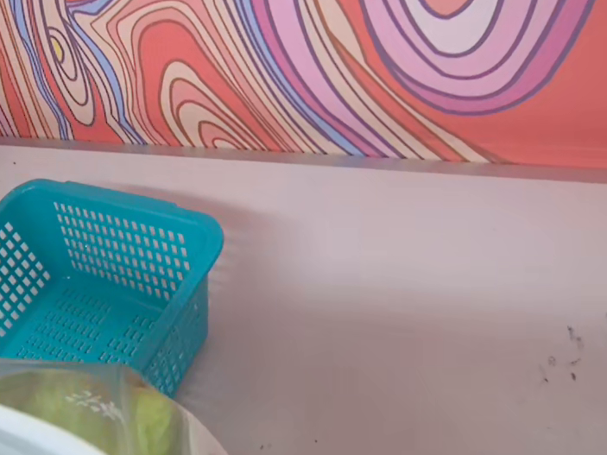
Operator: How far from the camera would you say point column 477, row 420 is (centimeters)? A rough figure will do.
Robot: 45 centimeters
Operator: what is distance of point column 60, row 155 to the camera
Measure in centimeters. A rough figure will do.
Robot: 78 centimeters
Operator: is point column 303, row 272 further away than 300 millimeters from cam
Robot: yep
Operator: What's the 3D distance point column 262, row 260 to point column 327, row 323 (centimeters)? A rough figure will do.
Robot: 10 centimeters
